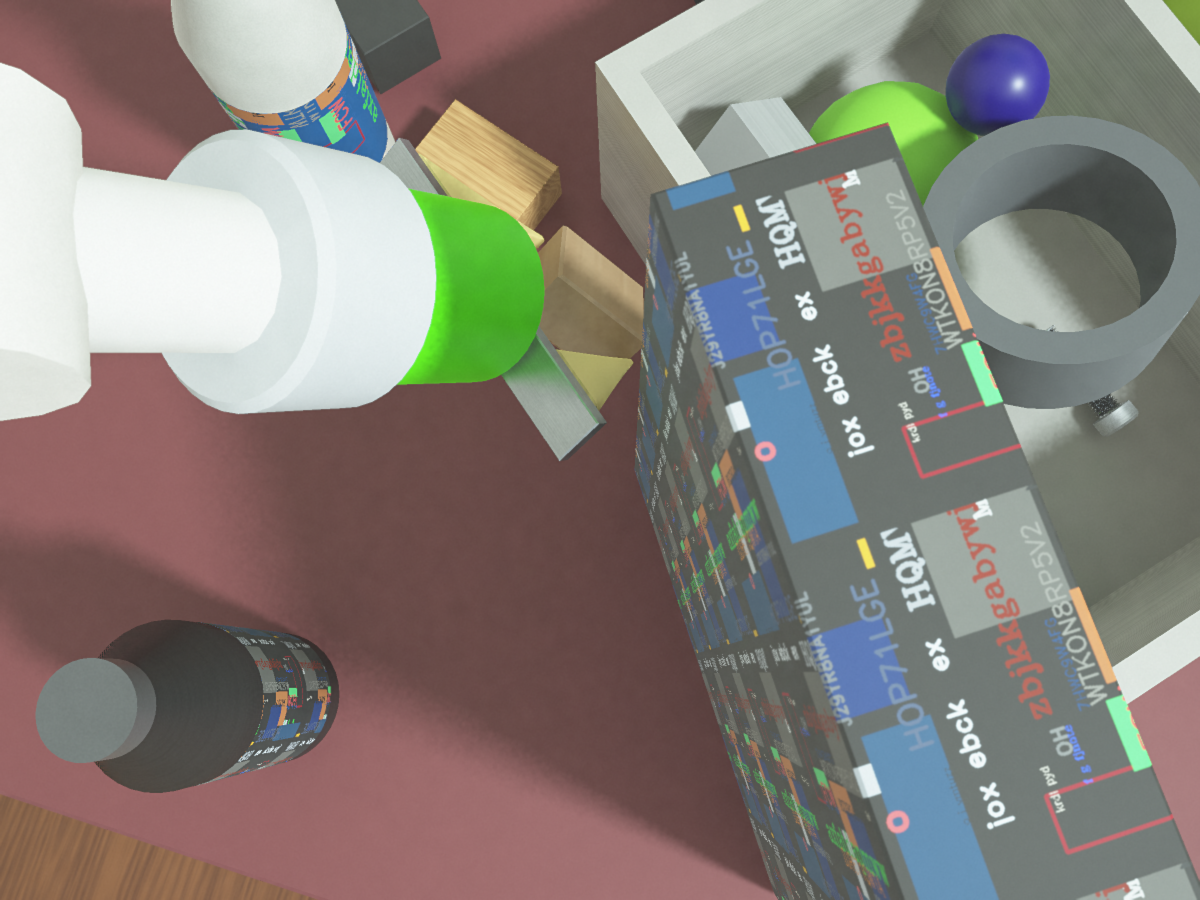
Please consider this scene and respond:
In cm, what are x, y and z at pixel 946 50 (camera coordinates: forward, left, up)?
(53.6, -17.4, 20.1)

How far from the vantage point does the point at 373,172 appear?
282 millimetres

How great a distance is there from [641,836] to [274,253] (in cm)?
31.6

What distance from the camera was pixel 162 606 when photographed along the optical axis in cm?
49.3

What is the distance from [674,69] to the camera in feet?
1.398

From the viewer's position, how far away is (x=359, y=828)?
47.0 cm

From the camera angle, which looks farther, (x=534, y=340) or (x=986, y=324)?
(x=986, y=324)

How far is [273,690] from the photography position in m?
0.392

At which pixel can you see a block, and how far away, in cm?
[588,300], 39.3 cm

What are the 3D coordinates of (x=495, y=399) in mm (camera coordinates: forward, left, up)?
(510, 50, 24)

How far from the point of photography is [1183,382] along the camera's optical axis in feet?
1.645

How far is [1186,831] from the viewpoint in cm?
46.3

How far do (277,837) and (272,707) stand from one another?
0.113 meters

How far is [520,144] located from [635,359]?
115mm

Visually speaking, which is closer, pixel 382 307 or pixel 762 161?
pixel 762 161

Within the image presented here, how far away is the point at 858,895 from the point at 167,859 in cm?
116.5

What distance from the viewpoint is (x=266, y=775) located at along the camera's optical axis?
0.476 meters

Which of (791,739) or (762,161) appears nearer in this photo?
(762,161)
